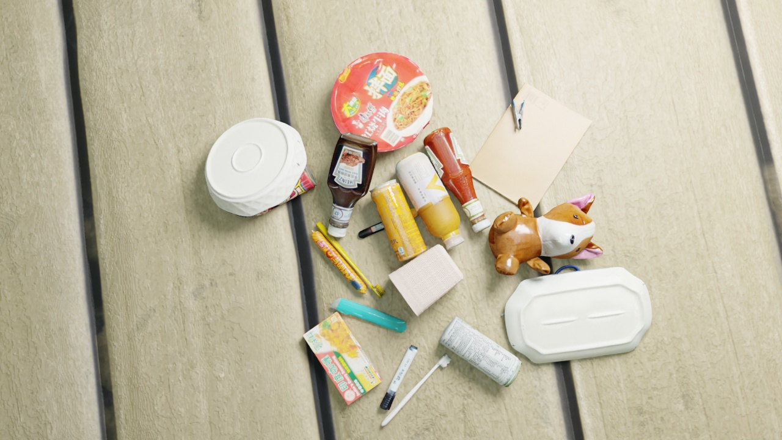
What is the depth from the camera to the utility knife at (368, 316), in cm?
106.9
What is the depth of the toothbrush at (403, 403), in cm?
104.7
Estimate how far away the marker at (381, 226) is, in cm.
108.1
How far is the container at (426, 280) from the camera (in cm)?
103.0
